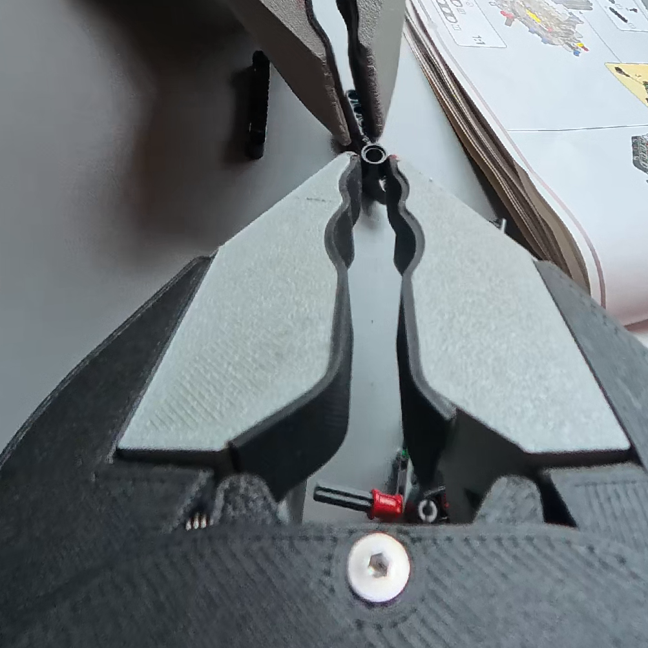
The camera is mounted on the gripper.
1. Please estimate how far the loose black beam located at (256, 103) lies from the point at (143, 335). Roughly is fine. Reply in plain English.
Straight-line distance, the loose black beam located at (256, 103) to the point at (143, 335): 0.16m.
2. How far does the camera sit from the loose black beam located at (256, 103)? Roughly is fine. Use a full sentence.
The loose black beam located at (256, 103) lies at roughly 0.21m from the camera.
3. 0.04m: is the point at (444, 261) farther than that from the camera?
yes
